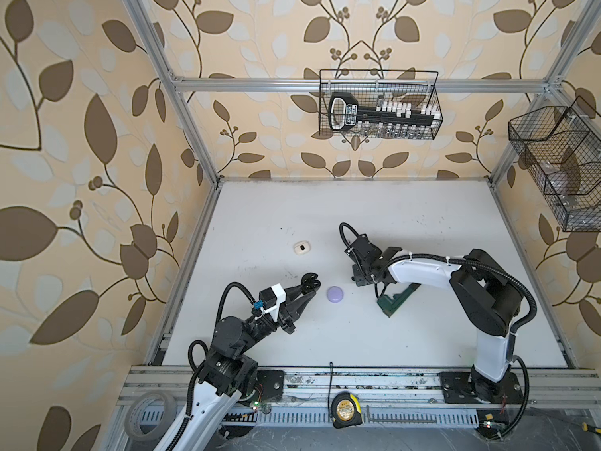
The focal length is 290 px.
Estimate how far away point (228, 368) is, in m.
0.600
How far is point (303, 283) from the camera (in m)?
0.685
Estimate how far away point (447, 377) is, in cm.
76.6
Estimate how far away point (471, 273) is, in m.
0.550
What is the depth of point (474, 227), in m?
1.071
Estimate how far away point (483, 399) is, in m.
0.698
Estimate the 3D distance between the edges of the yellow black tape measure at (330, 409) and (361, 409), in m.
0.074
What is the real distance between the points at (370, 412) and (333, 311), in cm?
26.9
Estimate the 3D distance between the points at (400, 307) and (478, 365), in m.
0.275
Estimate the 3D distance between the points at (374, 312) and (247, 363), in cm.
40.4
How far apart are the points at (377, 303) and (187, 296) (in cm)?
59.4
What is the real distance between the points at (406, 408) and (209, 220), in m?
0.883
